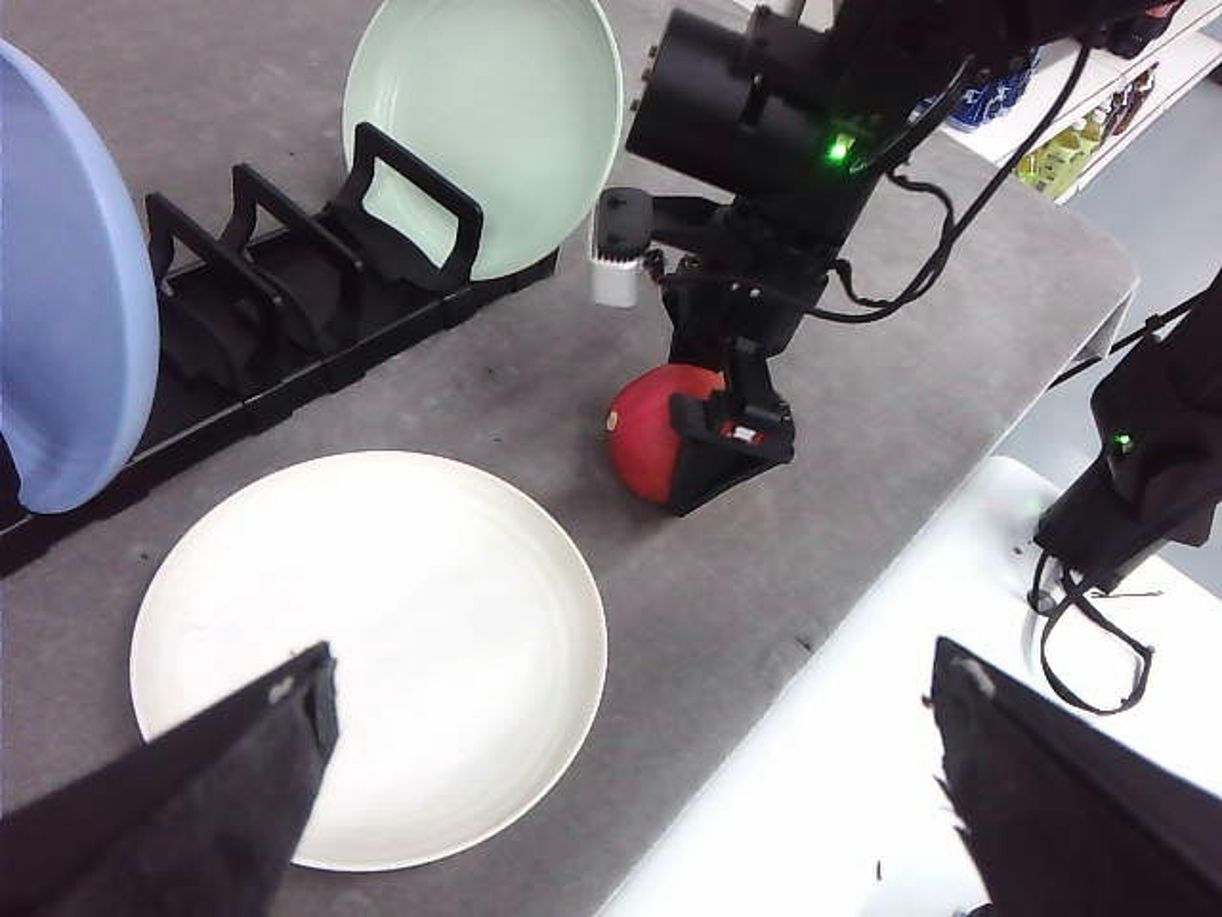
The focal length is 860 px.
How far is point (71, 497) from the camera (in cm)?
38.0
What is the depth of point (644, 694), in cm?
43.2
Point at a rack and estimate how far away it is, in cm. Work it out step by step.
Pixel: (281, 316)
Opposite edges: (157, 193), (282, 419)
Size in the image = sqrt((282 - 157)^2 + (419 - 193)^2) = 258 px
Actual size ≈ 13.2 cm
Depth = focal length * actual size / size in the image = 860 * 13.2 / 258 = 44.0 cm
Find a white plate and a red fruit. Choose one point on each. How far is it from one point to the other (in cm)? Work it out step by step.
White plate: pixel (451, 597), depth ≈ 43.3 cm
Red fruit: pixel (642, 440), depth ≈ 46.8 cm
Difference in the image plane ≈ 12.4 cm
Depth difference = 46.8 - 43.3 = 3.5 cm
Total distance = sqrt(difference in the image plane^2 + depth difference^2) = sqrt(12.4^2 + 3.5^2) = 12.9 cm
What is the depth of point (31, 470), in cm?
40.0
